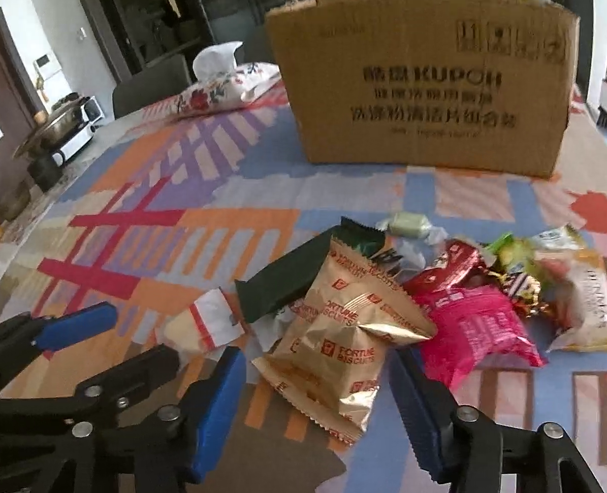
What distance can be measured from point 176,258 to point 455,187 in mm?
235

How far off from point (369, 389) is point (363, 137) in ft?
0.646

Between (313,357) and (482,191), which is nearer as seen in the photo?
(313,357)

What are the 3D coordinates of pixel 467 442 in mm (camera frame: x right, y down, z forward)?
(41, 49, 60)

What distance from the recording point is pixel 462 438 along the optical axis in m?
0.063

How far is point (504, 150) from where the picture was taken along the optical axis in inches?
8.07

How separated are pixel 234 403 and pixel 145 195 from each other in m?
0.332

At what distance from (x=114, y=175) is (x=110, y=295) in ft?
1.015

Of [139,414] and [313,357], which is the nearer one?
[313,357]

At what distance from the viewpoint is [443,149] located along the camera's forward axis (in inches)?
9.02

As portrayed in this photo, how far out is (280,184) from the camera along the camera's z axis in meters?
0.282

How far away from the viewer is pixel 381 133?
239 mm

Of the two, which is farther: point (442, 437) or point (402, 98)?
point (402, 98)

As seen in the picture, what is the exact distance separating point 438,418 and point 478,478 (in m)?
0.024

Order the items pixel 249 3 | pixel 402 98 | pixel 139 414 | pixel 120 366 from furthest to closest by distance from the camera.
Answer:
1. pixel 249 3
2. pixel 402 98
3. pixel 139 414
4. pixel 120 366

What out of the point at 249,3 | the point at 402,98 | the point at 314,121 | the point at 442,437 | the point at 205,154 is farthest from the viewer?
the point at 249,3

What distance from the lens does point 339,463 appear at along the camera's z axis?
0.119 m

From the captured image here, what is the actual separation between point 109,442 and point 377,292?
0.118m

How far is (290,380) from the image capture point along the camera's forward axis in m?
0.144

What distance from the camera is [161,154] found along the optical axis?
1.439 ft

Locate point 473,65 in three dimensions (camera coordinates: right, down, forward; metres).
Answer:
(0.113, -0.127, 0.165)

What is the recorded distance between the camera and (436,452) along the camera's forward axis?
61mm

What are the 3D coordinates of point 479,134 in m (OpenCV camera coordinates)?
(0.135, -0.089, 0.204)
